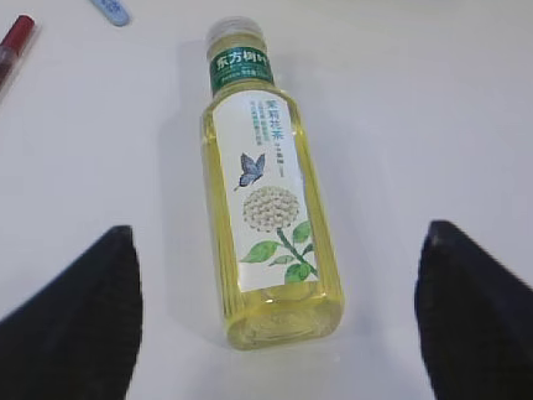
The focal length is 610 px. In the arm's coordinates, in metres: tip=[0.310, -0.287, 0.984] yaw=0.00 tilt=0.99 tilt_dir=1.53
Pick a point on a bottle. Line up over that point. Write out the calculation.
Bottle: pixel (282, 296)
Going straight down, the gripper lands at: (245, 396)
Offset right in the image ≈ 0.014 m
Offset up in the image ≈ 0.033 m
Image right, in the arm's axes = (cos(yaw), sin(yaw)) = (cos(0.00), sin(0.00)) = (1.000, 0.000)
Image up, in the arm's axes = (-sin(yaw), cos(yaw)) = (0.000, 1.000)
Move = offset right * image right + offset up * image up = 0.014 * (1.000, 0.000) + 0.033 * (0.000, 1.000) = (0.014, 0.033) m
New position = tip + move = (0.310, -0.287) + (0.014, 0.033) = (0.324, -0.254) m
Length of the move = sqrt(0.014^2 + 0.033^2) = 0.036 m
Lined up to begin with (within 0.02 m)? 0.036 >= 0.02, so no
